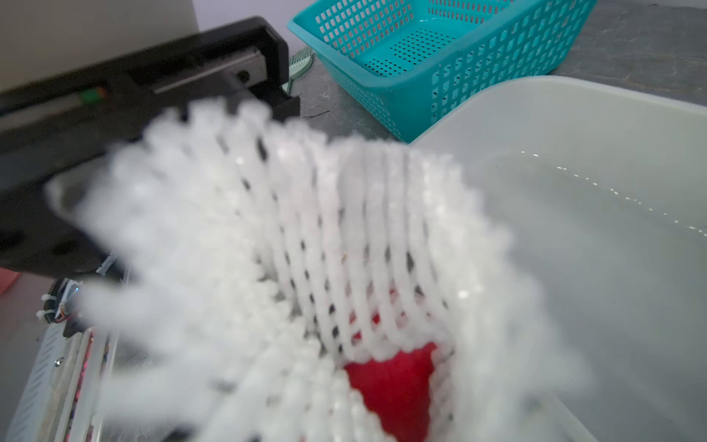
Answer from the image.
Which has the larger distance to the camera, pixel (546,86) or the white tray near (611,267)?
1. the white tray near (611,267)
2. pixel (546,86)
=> 2
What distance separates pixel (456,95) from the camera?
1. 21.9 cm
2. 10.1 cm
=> 1
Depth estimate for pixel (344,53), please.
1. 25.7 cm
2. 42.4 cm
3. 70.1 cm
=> 2
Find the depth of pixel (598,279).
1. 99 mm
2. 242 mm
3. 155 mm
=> 3
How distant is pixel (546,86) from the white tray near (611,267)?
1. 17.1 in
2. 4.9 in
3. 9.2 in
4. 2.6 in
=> 2
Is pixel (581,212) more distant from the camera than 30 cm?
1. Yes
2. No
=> 2
